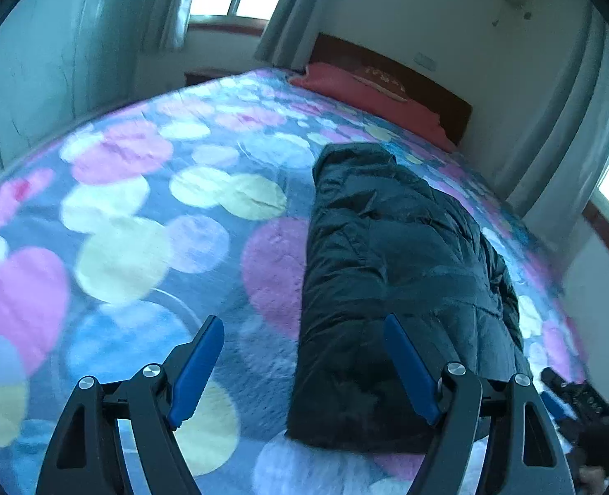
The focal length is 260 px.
Prompt: Please estimate how far the red pillow near [368, 96] lies from the spotted blanket near [135, 232]. [mm] Use a full sentence.
Response: Measured in 3D, the distance from the red pillow near [368, 96] to the spotted blanket near [135, 232] is 1398 millimeters.

Prompt: Please estimate how far the dark puffy jacket near [392, 290] lies from the surface at [364, 115]. [mm] Use a full sentence.
Response: Measured in 3D, the distance from the dark puffy jacket near [392, 290] to the surface at [364, 115] is 1141 millimeters.

Prompt: Please estimate how far the surface at [441, 201] lies from the surface at [287, 371]. [mm] Use a full sentence.
Response: Measured in 3D, the distance from the surface at [441, 201] to the surface at [287, 371] is 253 millimeters.

